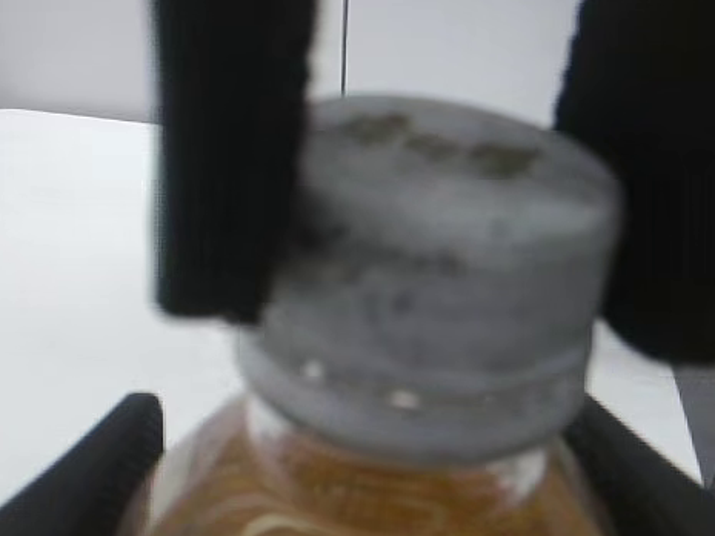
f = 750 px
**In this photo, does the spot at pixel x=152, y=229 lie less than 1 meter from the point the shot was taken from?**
yes

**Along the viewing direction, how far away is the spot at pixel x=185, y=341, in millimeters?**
about 369 millimeters

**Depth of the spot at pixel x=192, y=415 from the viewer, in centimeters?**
about 32.5 centimeters

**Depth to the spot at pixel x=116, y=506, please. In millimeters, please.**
about 98 millimeters

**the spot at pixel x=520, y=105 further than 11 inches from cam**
yes

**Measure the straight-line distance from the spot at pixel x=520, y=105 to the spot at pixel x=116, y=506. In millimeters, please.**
about 539 millimeters

